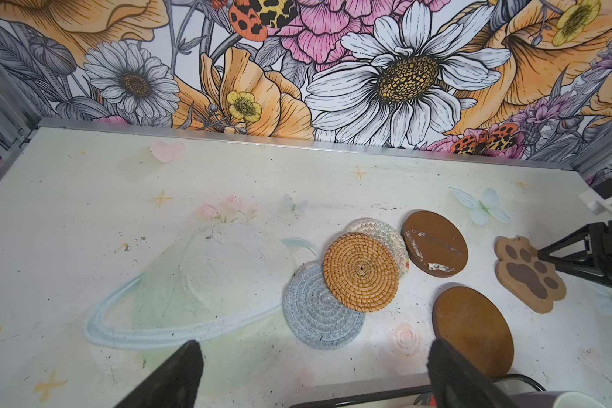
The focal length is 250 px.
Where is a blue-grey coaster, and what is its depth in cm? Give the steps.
Position in the image: (322, 322)
Opposite edges: (293, 332), (334, 297)
Span in the image = √((334 − 293)² + (332 − 297)²) = 54 px
True span ≈ 6.5 cm
Depth = focal length × true span ÷ span in the image = 250 × 6.5 ÷ 54 = 30.1 cm
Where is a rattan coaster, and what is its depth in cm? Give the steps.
Position in the image: (359, 262)
Opposite edges: (326, 251), (395, 294)
Span in the image = √((395 − 326)² + (294 − 251)²) = 81 px
True span ≈ 10.8 cm
Depth = focal length × true span ÷ span in the image = 250 × 10.8 ÷ 81 = 33.3 cm
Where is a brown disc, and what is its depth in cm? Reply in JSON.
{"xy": [467, 319], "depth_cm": 34.3}
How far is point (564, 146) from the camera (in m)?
0.61
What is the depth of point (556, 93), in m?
0.48
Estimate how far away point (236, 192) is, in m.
0.40
